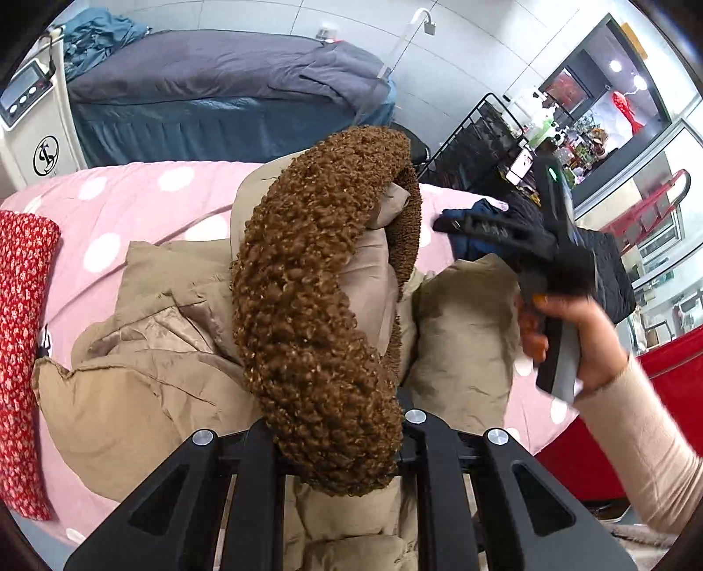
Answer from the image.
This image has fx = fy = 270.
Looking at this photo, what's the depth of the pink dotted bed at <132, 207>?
About 33.5 centimeters from the camera.
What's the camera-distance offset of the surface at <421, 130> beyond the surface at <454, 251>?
It's 81.2 centimeters farther away.
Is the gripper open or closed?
The gripper is open.
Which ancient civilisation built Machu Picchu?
Machu Picchu was built by the Inca civilisation.
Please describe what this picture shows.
A gripper is positioned over a beige padded garment with brown fleecy trim on a pink polka-dot bed, while a hand at the right holds a black device and another bed stands in the background.
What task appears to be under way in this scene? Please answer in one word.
Folding
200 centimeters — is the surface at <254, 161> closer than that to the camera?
yes
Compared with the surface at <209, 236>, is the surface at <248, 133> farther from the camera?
yes
